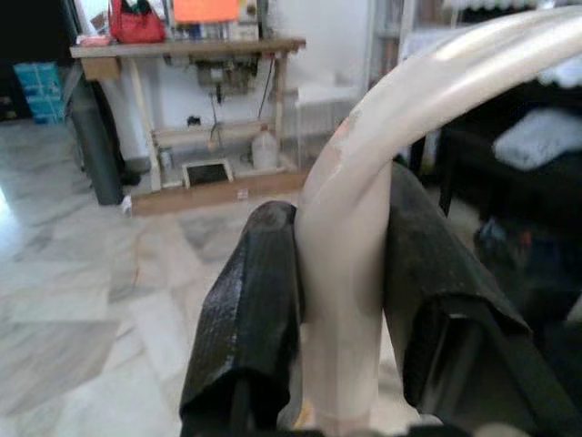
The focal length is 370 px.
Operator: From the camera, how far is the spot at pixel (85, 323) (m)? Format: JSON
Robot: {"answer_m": 1.100}
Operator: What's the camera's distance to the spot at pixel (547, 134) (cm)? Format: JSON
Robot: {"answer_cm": 100.0}
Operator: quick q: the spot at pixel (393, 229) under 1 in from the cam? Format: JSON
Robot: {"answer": false}
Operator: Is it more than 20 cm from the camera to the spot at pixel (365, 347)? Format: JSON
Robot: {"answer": false}
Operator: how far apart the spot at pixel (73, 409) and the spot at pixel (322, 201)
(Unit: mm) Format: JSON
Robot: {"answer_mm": 1067}
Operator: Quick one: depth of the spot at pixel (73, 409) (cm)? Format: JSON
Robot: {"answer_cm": 87.1}
